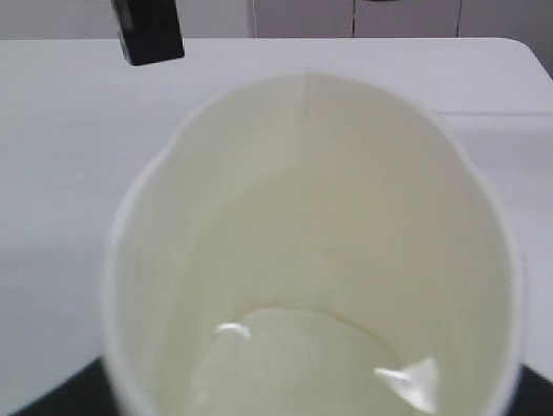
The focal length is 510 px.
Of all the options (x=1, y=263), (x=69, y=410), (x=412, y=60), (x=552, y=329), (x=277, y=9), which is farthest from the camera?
(x=277, y=9)

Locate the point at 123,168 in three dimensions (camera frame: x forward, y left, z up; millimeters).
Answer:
(345, 101, 26)

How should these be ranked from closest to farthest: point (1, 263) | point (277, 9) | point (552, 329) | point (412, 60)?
point (552, 329), point (1, 263), point (412, 60), point (277, 9)

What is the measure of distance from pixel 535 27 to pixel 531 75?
4.951 ft

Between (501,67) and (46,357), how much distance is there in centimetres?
40.5

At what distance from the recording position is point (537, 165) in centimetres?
31.9

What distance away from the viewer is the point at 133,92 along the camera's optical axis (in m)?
0.440

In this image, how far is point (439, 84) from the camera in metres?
0.419

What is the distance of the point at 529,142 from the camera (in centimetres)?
34.1

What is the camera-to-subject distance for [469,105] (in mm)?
387

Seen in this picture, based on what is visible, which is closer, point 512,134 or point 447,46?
point 512,134

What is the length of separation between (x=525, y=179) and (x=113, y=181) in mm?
254

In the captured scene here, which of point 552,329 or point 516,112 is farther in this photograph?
point 516,112

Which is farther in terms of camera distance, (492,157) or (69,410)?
(492,157)

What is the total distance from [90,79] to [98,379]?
437mm

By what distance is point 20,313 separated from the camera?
25.0cm

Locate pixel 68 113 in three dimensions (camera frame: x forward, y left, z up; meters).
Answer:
(0.416, 0.165, 0.075)

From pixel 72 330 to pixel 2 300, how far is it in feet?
0.147

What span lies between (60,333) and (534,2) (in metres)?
1.834

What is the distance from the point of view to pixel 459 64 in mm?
449

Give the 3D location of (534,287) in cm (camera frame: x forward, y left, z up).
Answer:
(24.0, -12.0, -3.7)

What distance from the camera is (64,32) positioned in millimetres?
649

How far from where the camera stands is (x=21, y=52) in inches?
21.18
